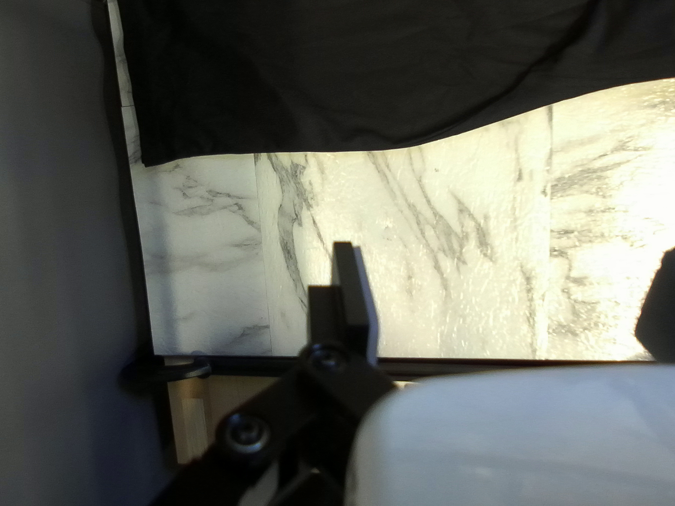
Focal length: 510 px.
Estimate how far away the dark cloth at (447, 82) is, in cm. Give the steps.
Actual size ≈ 51.3 cm
Endpoints: (132, 82), (633, 82)
Apparent size = 633 − 132 = 501 px
Distance = focal length × actual size ÷ apparent size = 510 × 51.3 ÷ 501 = 52.2 cm
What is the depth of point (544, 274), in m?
0.525
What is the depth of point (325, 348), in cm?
10.5
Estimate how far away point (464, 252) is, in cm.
54.0
